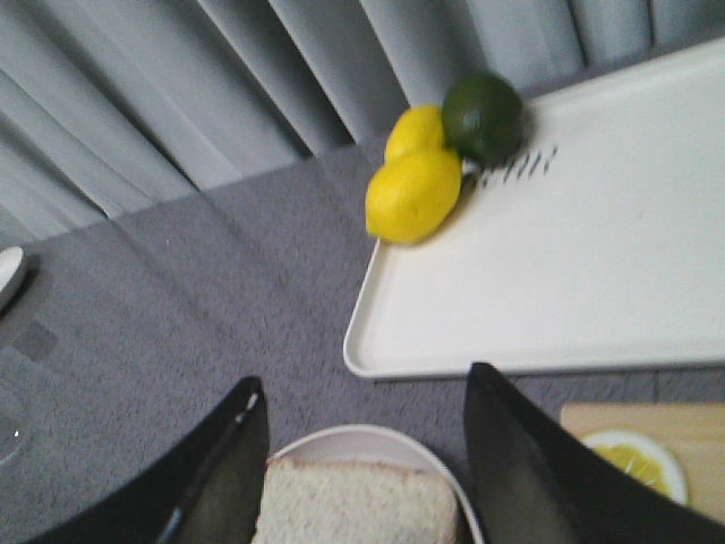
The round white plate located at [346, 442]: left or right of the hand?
Pretty sure it's left.
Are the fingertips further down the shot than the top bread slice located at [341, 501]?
No.
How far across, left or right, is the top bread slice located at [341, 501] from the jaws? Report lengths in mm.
13 mm left, approximately.
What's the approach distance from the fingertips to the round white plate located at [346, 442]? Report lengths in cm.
About 17.7 cm.
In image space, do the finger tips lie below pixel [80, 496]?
No.
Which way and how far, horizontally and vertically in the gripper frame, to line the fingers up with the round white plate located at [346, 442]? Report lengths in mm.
It's 12 mm left and 150 mm down.
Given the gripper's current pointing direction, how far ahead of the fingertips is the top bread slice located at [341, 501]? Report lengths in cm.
Around 13.0 cm forward.
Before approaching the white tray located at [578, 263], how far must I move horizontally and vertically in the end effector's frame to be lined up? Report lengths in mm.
It's 139 mm right and 61 mm down in the gripper's frame.
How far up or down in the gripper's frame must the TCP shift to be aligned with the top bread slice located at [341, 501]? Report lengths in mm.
The gripper should go 149 mm down.
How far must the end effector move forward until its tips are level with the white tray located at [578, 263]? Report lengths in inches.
Estimated 9.7 in.
